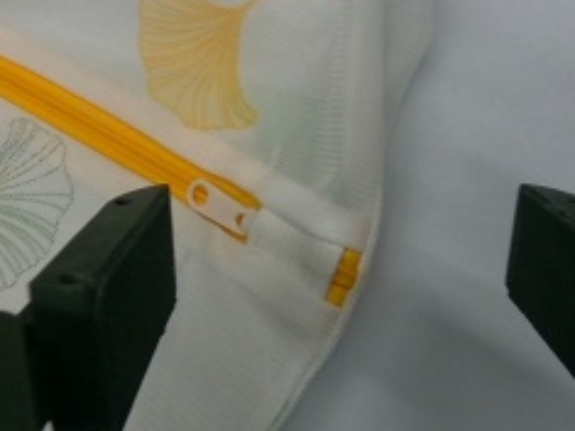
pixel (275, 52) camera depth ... 6 inches
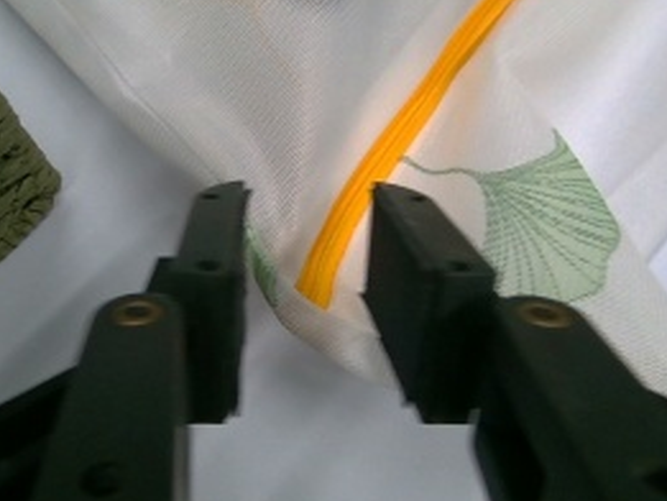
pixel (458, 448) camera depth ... 6 inches
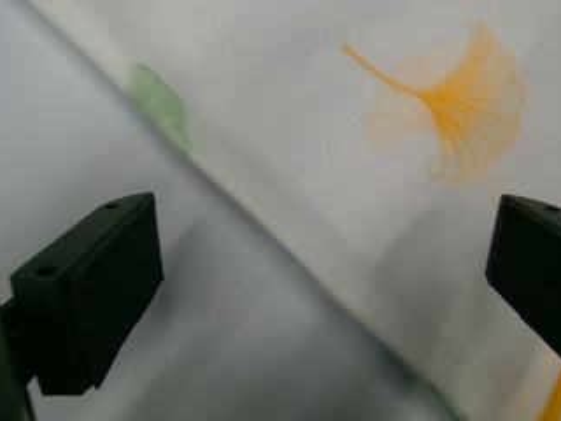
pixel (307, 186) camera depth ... 5 inches
